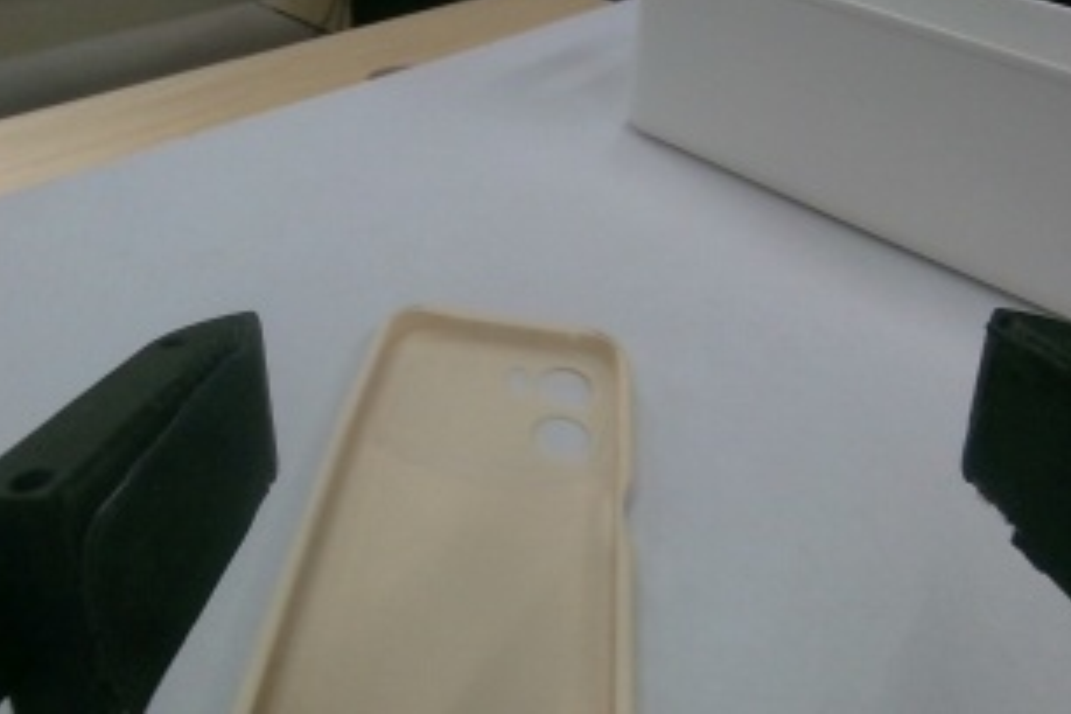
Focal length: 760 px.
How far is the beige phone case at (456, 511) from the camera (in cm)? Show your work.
True span ≈ 8.4 cm
Edge pixels: (309, 511), (621, 511)
Span in pixels = 621 − 309 = 312 px
Depth = focal length × true span / span in pixels = 760 × 8.4 / 312 = 20.5 cm
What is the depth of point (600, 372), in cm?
25.4
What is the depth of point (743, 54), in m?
0.332
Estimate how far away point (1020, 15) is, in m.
0.341
